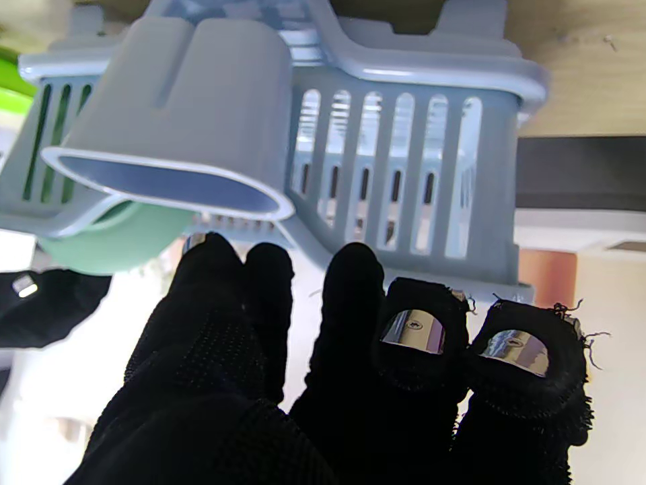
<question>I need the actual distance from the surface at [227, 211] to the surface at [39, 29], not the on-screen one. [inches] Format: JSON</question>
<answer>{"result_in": 12.7}</answer>
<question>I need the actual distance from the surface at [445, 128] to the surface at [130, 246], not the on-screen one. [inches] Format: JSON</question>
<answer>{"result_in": 9.5}</answer>
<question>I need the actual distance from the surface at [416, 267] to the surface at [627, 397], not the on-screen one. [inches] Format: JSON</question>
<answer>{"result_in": 16.3}</answer>
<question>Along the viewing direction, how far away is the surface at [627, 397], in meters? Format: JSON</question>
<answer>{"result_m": 0.444}</answer>
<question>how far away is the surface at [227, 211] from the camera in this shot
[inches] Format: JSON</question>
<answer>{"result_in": 9.3}</answer>
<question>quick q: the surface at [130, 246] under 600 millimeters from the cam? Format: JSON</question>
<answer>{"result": true}</answer>
